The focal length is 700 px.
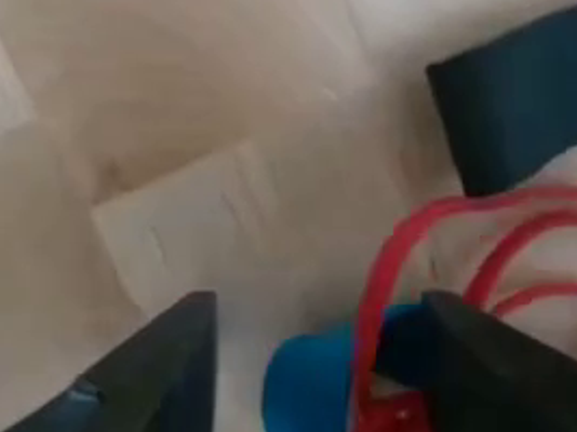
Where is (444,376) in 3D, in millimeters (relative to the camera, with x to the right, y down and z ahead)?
(22, 22, 100)

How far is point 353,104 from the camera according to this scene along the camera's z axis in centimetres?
10.6

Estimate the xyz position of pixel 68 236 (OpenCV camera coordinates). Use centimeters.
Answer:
(-3.4, 0.3, 10.6)

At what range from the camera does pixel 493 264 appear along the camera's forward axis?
114mm

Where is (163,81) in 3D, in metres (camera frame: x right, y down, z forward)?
(-0.018, -0.020, 0.102)

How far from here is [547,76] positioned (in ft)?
0.34

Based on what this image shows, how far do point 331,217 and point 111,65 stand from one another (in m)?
0.04

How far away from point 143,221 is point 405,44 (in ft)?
0.15

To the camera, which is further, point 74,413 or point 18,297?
point 18,297

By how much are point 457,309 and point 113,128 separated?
5.6cm

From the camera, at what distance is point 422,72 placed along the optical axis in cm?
10.6

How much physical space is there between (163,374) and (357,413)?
0.04 metres

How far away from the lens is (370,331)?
0.345ft

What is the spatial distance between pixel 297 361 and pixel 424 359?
0.02m

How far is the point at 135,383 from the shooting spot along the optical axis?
0.242 ft

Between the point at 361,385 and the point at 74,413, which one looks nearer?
the point at 74,413

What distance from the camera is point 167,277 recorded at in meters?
0.11

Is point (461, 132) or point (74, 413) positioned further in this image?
point (461, 132)

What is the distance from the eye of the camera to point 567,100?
0.347ft

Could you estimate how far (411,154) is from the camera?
0.11 meters
